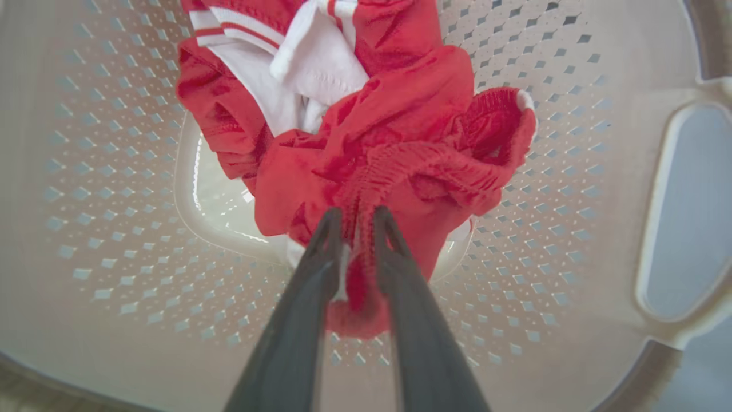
Can you see whether the point at x=95, y=221 or the point at x=552, y=280 is farther from the camera? The point at x=552, y=280.
What's the 3D distance the point at x=289, y=122 to the point at x=95, y=221 in centimeters? ~11.7 cm.
How far from the camera would you say the point at x=289, y=122 is in centimeters? ~17.9 cm.
Less than 10 cm between the lens and the point at x=556, y=309? No.
I'd like to know the distance between the point at x=130, y=137 and the point at x=552, y=280. Answer in centimeters. ~27.7 cm.
From the camera, how far is the point at x=512, y=375 in centimeters? ~15.3 cm.
